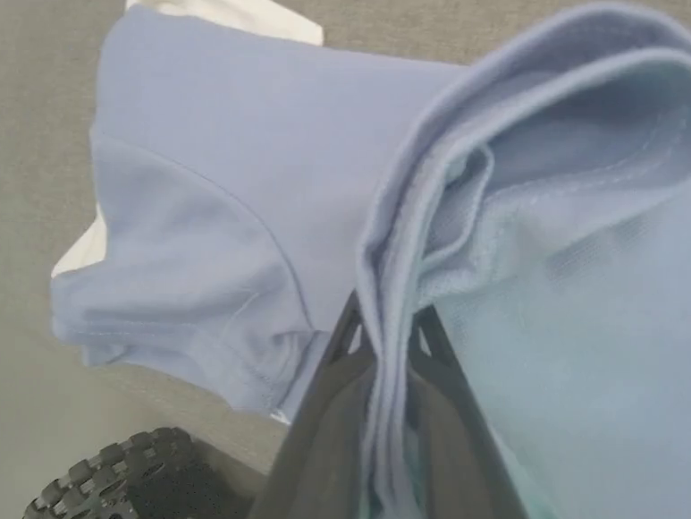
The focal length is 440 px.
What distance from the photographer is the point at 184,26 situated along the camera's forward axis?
20.5 centimetres

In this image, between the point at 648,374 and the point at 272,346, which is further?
the point at 272,346

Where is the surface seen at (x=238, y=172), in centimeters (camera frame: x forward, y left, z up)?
(18.7, 4.4, 3.6)

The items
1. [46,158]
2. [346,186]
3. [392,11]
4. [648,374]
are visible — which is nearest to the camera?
[648,374]

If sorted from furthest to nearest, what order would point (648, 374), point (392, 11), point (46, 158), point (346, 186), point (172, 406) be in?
1. point (46, 158)
2. point (172, 406)
3. point (392, 11)
4. point (346, 186)
5. point (648, 374)

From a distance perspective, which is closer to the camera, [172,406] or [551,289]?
[551,289]

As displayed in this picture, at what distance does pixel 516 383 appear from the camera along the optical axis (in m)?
0.148

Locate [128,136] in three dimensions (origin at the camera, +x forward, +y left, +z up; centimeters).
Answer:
(20.0, 9.6, 5.4)

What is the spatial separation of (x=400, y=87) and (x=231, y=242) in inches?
3.74

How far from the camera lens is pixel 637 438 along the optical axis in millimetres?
140

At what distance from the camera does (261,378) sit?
0.185 meters

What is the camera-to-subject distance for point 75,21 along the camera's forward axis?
0.293 metres

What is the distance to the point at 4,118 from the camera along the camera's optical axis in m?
0.320

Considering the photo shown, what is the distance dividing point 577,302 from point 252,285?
0.119m

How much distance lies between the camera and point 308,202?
0.583 feet

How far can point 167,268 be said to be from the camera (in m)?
0.193

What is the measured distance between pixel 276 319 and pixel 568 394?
11.1cm

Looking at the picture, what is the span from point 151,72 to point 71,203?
0.391ft

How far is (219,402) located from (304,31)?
184 millimetres

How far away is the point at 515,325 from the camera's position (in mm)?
147

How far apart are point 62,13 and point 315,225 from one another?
0.268 metres

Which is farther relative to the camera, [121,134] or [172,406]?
[172,406]

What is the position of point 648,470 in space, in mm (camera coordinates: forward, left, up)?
(139, -101, -70)
